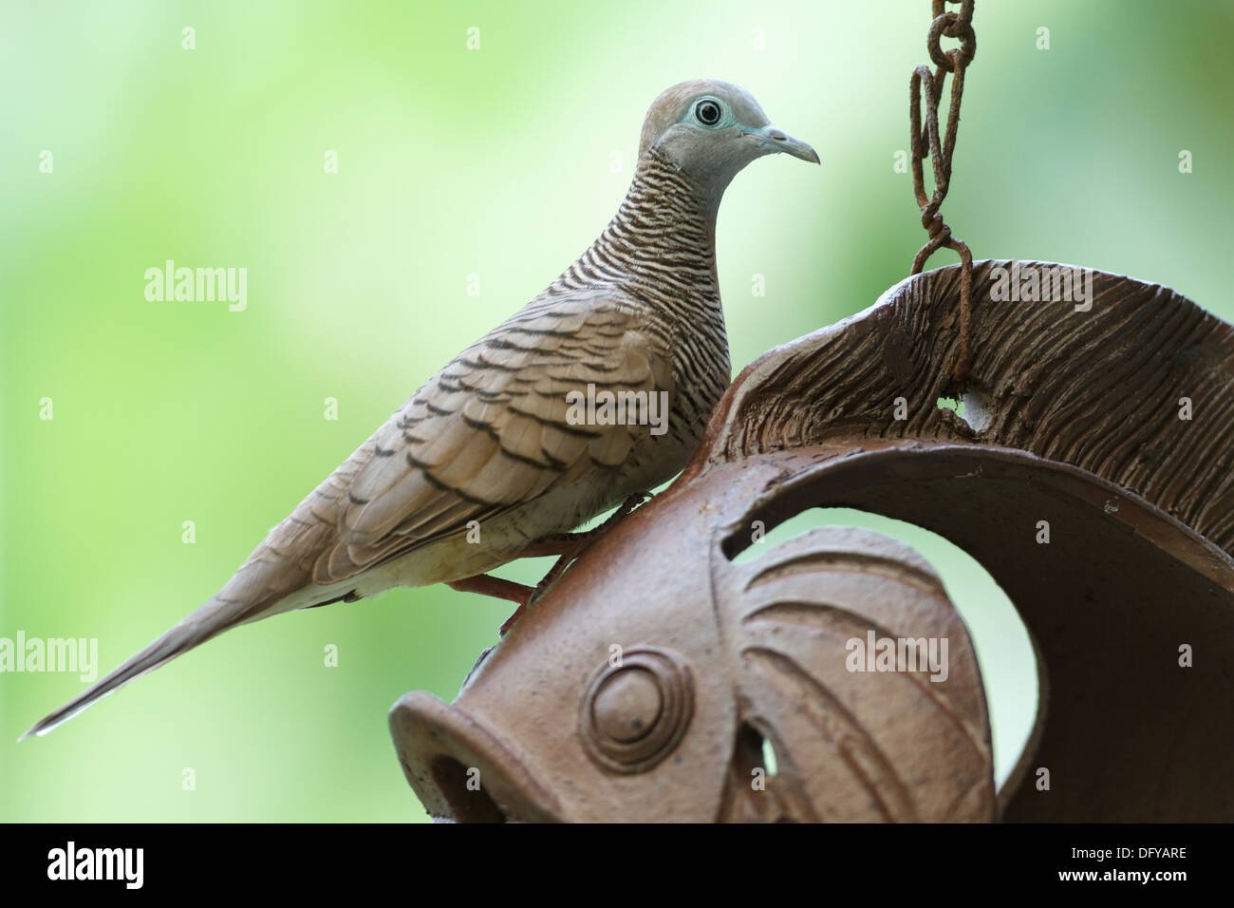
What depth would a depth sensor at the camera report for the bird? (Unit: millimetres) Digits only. 432
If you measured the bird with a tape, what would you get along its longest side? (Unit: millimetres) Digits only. 200
